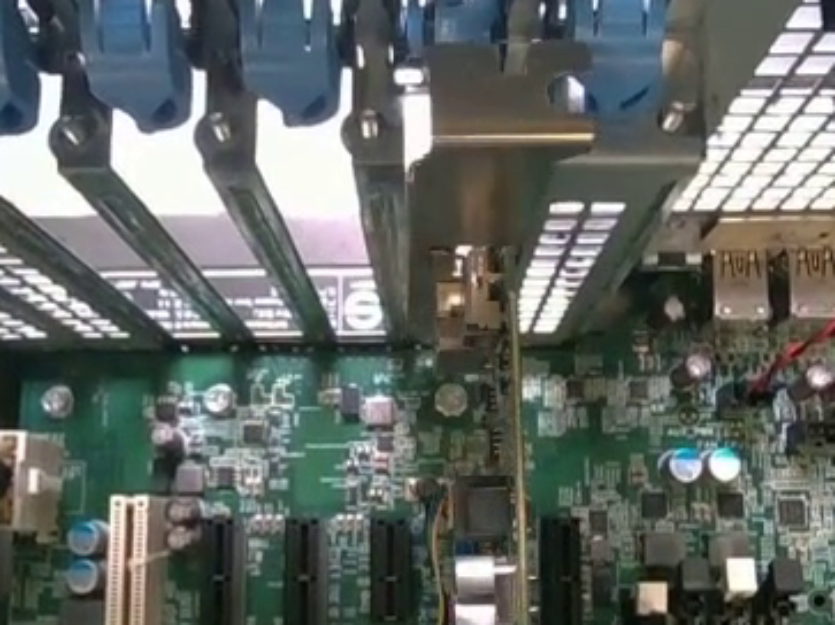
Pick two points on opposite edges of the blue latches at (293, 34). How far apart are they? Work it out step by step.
Actual size ≈ 1.1 cm
Opposite edges: (243, 40), (332, 31)
Apparent size = sqrt((332 - 243)^2 + (40 - 31)^2) = 89 px
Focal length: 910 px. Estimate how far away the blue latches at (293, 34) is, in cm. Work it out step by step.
Distance = focal length * actual size / apparent size = 910 * 1.1 / 89 = 11.2 cm
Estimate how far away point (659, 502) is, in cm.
22.2
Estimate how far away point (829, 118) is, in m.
0.15
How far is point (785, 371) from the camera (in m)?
0.22
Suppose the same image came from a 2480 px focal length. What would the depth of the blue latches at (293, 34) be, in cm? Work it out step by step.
Distance = focal length * actual size / apparent size = 2480 * 1.1 / 89 = 30.7 cm
